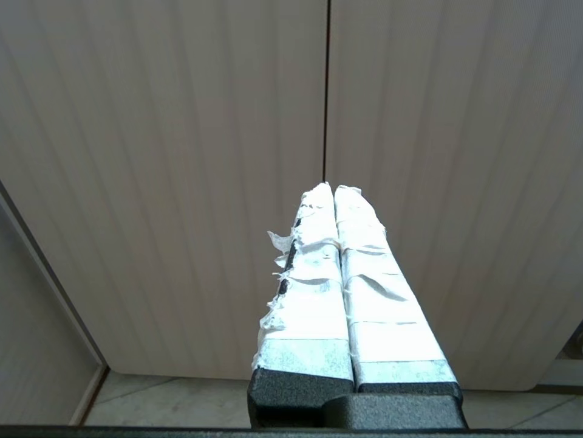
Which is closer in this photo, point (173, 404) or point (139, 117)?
point (139, 117)

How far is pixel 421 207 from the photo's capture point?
49.0 cm

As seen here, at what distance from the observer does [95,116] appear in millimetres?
434

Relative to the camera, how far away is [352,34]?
0.37m

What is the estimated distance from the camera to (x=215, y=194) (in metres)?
0.49

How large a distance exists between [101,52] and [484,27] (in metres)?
0.36

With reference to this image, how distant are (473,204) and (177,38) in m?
0.38

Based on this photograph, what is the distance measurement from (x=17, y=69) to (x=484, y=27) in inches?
18.00

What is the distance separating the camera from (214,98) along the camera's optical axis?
1.362 ft

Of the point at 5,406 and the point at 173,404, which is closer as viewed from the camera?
the point at 5,406

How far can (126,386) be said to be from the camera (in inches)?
33.05

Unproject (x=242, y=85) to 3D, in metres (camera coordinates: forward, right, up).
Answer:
(0.405, -0.050, 0.136)

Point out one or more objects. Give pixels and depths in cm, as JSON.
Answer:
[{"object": "closed doors", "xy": [153, 152], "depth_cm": 45.9}]

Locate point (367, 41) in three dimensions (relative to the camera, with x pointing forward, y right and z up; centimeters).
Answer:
(37.3, 7.2, 16.7)

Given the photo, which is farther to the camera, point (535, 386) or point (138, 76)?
point (535, 386)

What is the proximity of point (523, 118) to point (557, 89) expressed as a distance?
3.9 centimetres

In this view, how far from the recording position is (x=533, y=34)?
360mm

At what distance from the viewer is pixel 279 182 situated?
478mm
